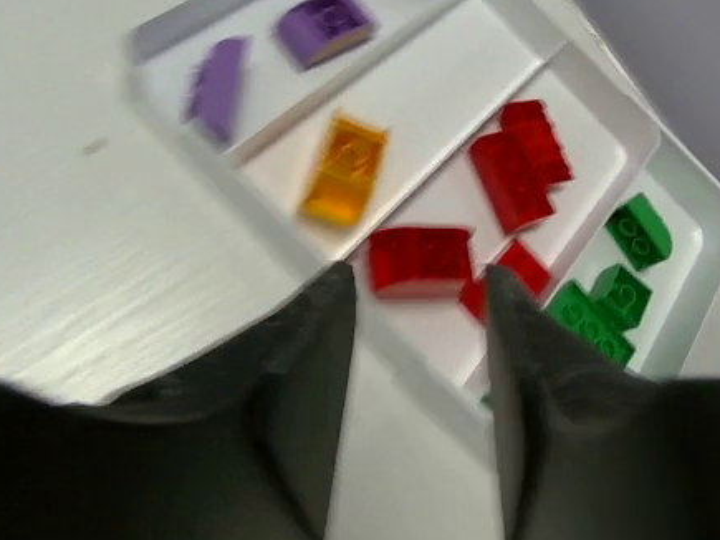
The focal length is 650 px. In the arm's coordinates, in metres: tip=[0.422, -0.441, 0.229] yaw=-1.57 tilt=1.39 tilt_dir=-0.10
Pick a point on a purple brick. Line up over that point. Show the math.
Purple brick: at (325, 25)
Going straight down, the gripper lands at: (235, 415)
Offset right in the image ≈ 0.015 m
Offset up in the image ≈ 0.231 m
Image right, in the arm's axes = (cos(yaw), sin(yaw)) = (cos(-1.57), sin(-1.57)) = (0.001, -1.000)
Image up, in the arm's axes = (-sin(yaw), cos(yaw)) = (1.000, 0.001)
Move = offset right × image right + offset up × image up = 0.015 × (0.001, -1.000) + 0.231 × (1.000, 0.001) = (0.231, -0.015) m
New position = tip + move = (0.422, -0.441) + (0.231, -0.015) = (0.653, -0.456) m
Distance to move = √(0.231² + (-0.015)²) = 0.231 m
Already lined up (within 0.02 m)? 0.231 ≥ 0.02, so no
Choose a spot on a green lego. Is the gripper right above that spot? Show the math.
Green lego: at (618, 294)
Going straight down, the gripper lands at: (235, 415)
Offset right in the image ≈ 0.228 m
Offset up in the image ≈ 0.090 m
Image right, in the arm's axes = (cos(yaw), sin(yaw)) = (cos(-1.57), sin(-1.57)) = (0.001, -1.000)
Image up, in the arm's axes = (-sin(yaw), cos(yaw)) = (1.000, 0.001)
Move = offset right × image right + offset up × image up = 0.228 × (0.001, -1.000) + 0.090 × (1.000, 0.001) = (0.090, -0.228) m
New position = tip + move = (0.422, -0.441) + (0.090, -0.228) = (0.512, -0.669) m
Distance to move = √(0.090² + (-0.228)²) = 0.245 m
Lined up (within 0.02 m)? 0.245 ≥ 0.02, so no
